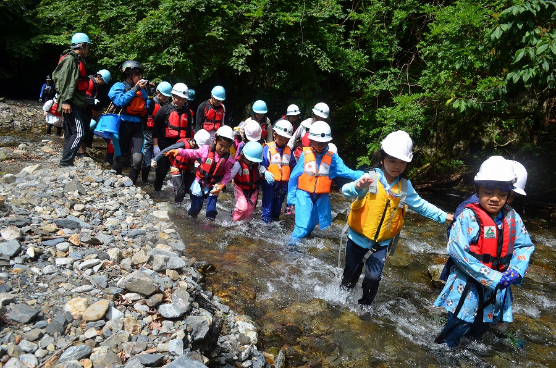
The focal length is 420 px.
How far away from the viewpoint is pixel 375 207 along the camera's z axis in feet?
13.7

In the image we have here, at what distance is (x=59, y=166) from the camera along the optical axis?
715cm

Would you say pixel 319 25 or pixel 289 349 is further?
pixel 319 25

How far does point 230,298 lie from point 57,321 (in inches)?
90.6

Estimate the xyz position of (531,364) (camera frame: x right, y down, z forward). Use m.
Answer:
(2.45, 1.75, 4.07)

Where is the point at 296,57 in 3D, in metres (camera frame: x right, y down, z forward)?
(0.50, -3.47, 11.52)

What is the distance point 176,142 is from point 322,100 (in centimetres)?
563

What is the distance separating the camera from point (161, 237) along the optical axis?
4.82 m

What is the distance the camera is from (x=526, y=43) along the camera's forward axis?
6.58 meters

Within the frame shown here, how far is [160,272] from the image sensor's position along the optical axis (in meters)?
3.73

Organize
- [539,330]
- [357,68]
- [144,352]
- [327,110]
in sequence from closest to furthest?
[144,352] < [539,330] < [327,110] < [357,68]

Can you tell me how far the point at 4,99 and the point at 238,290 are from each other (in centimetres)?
1787

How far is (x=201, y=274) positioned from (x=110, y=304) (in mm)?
1938

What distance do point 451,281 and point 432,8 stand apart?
8.28 metres

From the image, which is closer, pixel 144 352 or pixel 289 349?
pixel 144 352

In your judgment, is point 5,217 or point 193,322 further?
point 5,217

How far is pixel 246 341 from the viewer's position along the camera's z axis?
3744 millimetres

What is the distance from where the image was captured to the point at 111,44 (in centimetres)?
1248

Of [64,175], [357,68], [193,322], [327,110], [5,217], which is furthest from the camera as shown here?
[357,68]

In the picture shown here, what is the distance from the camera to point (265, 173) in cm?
689

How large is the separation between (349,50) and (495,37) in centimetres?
528

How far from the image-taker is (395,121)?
9.79 meters

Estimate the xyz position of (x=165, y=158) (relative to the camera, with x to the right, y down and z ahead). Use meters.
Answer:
(-2.09, -0.48, 7.85)
